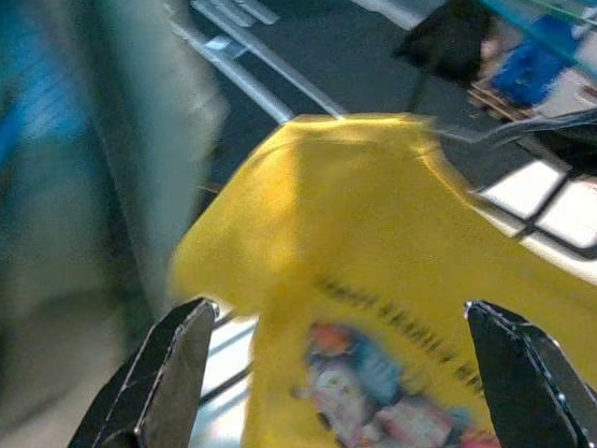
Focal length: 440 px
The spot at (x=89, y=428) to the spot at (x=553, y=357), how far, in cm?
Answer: The distance is about 8.5cm.
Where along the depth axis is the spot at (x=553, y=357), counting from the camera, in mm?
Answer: The depth is 83mm.
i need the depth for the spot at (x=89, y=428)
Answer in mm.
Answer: It's roughly 71mm from the lens.
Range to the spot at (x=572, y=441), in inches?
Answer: About 2.7in.
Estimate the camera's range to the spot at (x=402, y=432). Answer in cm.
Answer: It's 39.2cm away.
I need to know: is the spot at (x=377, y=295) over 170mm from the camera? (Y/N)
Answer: Y.
